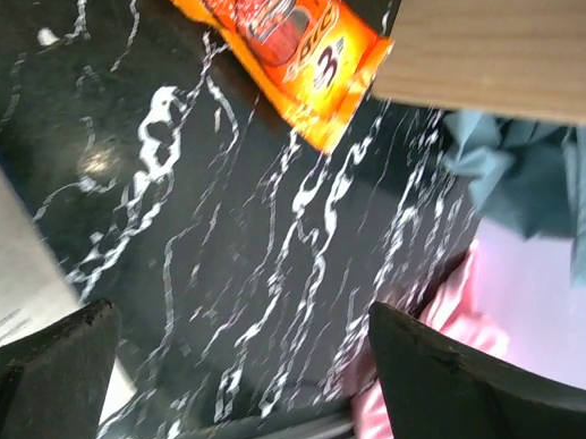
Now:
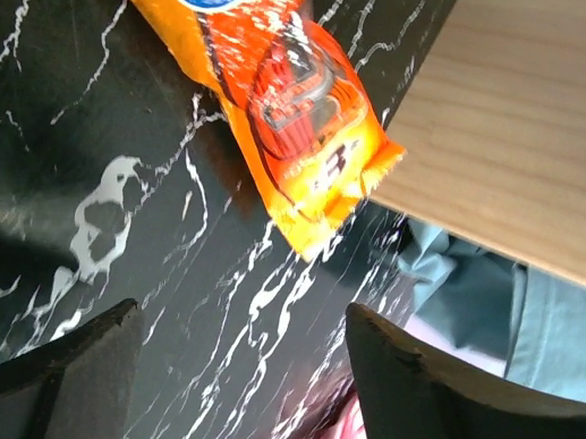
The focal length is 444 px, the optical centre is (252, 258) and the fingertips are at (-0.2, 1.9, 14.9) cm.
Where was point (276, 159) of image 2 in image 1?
[273, 67]
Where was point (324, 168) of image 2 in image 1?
[318, 69]
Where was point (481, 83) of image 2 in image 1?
out of view
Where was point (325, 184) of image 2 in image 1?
[324, 82]
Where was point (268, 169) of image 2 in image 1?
[270, 77]
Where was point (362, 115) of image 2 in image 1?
[334, 17]
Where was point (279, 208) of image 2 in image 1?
[291, 111]
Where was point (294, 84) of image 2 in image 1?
[265, 4]
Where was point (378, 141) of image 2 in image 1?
[364, 39]
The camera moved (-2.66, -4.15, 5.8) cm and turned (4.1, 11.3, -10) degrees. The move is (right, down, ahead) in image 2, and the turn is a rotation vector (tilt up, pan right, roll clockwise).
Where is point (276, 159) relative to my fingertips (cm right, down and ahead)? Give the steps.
Same point in image 1: (273, 67)
Lens distortion: small
Without the rotation = (273, 67) rotated by (-4.1, -11.3, 10) degrees = (216, 102)
Parallax in x = 216 - 276 = -60 px
Pixels from centre = 216 - 252 = -36 px
Depth = (focal length * move right - pixels from centre * move ahead) / parallax = (444 * (-2.66) - (-36) * 5.8) / (-60) = (-1181.04 - (-208.8)) / (-60) = -972.24 / (-60) = 16.2 cm
Right of the camera = (x - centre x) * depth / focal length = (276 - 252) * 16.2 / 444 = 0.9 cm
Down from the camera = (y - centre y) * depth / focal length = (159 - 258) * 16.2 / 444 = -3.6 cm
Offset = (right, down, depth) - fingertips = (0.9, -3.6, 16.2) - (-0.2, 1.9, 14.9) = (1.1, -5.5, 1.3) cm
Between the fingers? no
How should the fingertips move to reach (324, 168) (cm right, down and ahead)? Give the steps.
Same point in image 1: (318, 69)
Lens distortion: small
Without the rotation = (318, 69) rotated by (-4.1, -11.3, 10) degrees = (258, 114)
Parallax in x = 258 - 324 = -66 px
Pixels from centre = 258 - 252 = 6 px
Depth = (focal length * move right - pixels from centre * move ahead) / parallax = (444 * (-2.66) - 6 * 5.8) / (-66) = (-1181.04 - 34.8) / (-66) = -1215.84 / (-66) = 18.4 cm
Right of the camera = (x - centre x) * depth / focal length = (324 - 252) * 18.4 / 444 = 3.0 cm
Down from the camera = (y - centre y) * depth / focal length = (168 - 258) * 18.4 / 444 = -3.7 cm
Offset = (right, down, depth) - fingertips = (3.0, -3.7, 18.4) - (-0.2, 1.9, 14.9) = (3.2, -5.6, 3.5) cm
Between the fingers? no
